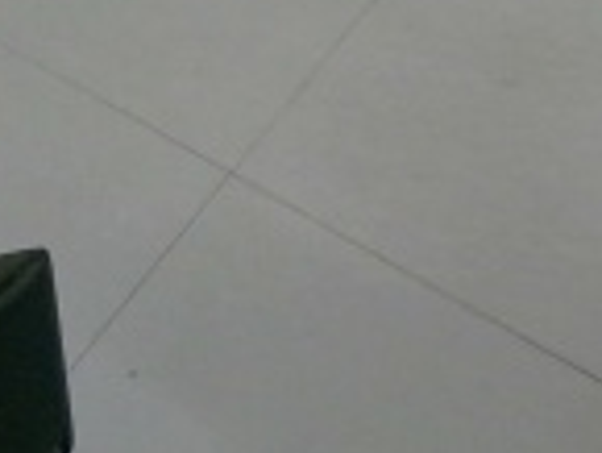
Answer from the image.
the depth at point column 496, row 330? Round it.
18cm

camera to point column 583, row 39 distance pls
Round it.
21cm

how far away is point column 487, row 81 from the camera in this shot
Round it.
21cm

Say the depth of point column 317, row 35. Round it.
22cm

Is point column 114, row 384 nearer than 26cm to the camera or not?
yes

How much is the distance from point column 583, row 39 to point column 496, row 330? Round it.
8cm

